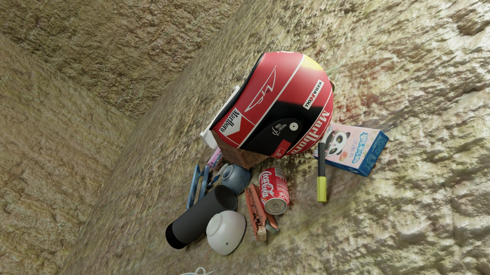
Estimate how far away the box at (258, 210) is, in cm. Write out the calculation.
Opposite edges: (244, 190), (266, 239)
Real span ≈ 12.9 cm
Span in pixels = √((266 - 244)² + (239 - 190)²) = 54 px
Focal length ≈ 350 px
Depth = focal length · real span / span in pixels = 350 · 12.9 / 54 = 83.6 cm
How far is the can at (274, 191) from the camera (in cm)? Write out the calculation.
Opposite edges: (271, 167), (277, 215)
Real span ≈ 11.1 cm
Span in pixels = √((277 - 271)² + (215 - 167)²) = 48 px
Depth = focal length · real span / span in pixels = 350 · 11.1 / 48 = 80.9 cm
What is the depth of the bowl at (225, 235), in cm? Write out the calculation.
Opposite edges: (225, 210), (225, 255)
Real span ≈ 11.5 cm
Span in pixels = 255 - 210 = 45 px
Depth = focal length · real span / span in pixels = 350 · 11.5 / 45 = 89.4 cm
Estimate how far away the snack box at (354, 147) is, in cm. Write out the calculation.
Opposite edges: (322, 137), (379, 155)
Real span ≈ 12.2 cm
Span in pixels = √((379 - 322)² + (155 - 137)²) = 60 px
Depth = focal length · real span / span in pixels = 350 · 12.2 / 60 = 71.2 cm
